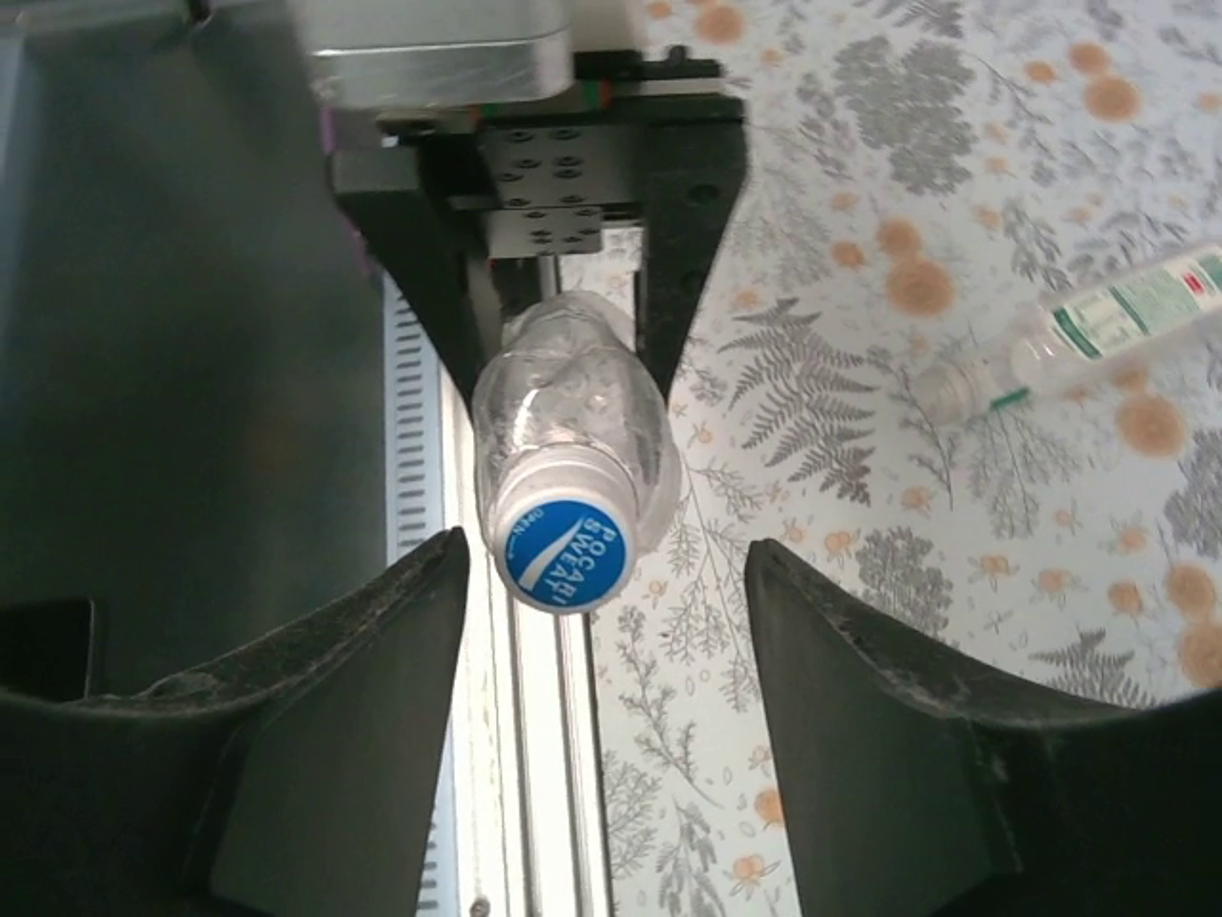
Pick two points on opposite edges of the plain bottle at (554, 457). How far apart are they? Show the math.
True size: about 5.1 cm
Endpoints: (476, 480), (669, 425)
Size in the image = sqrt((669 - 476)^2 + (480 - 425)^2) = 201 px
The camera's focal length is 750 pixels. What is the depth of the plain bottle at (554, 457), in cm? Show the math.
Depth = focal length * true size / size in the image = 750 * 5.1 / 201 = 19.0 cm
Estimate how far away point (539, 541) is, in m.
0.15
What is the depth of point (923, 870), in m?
0.07
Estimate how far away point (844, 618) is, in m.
0.10
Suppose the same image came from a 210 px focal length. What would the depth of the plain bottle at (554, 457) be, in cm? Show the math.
Depth = focal length * true size / size in the image = 210 * 5.1 / 201 = 5.3 cm
